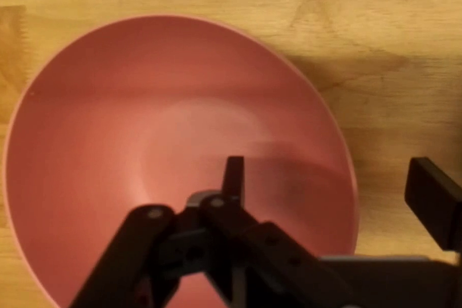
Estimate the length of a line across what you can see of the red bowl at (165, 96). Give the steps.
Real span ≈ 16.9 cm
Edges: (4, 182), (332, 117)
Span in the image = √((332 - 4)² + (182 - 117)²) = 334 px
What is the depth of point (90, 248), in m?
0.224
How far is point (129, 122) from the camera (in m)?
0.238
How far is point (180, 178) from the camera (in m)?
0.246
